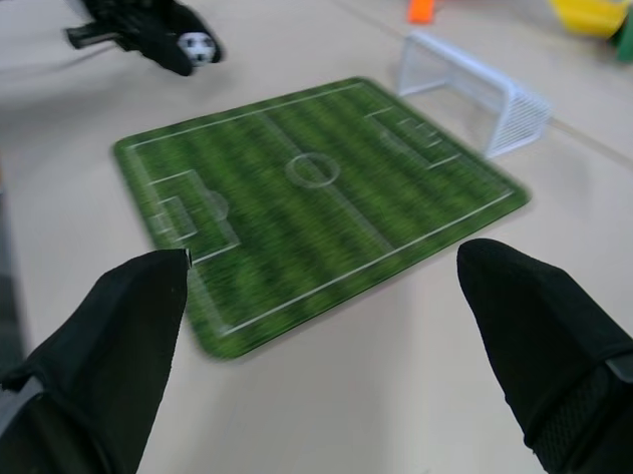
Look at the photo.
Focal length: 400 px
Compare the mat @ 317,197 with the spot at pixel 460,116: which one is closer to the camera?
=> the mat @ 317,197
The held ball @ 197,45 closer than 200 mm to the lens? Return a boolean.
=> false
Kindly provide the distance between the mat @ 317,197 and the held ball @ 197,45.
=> approx. 146 mm
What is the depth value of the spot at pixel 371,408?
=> approx. 179 mm
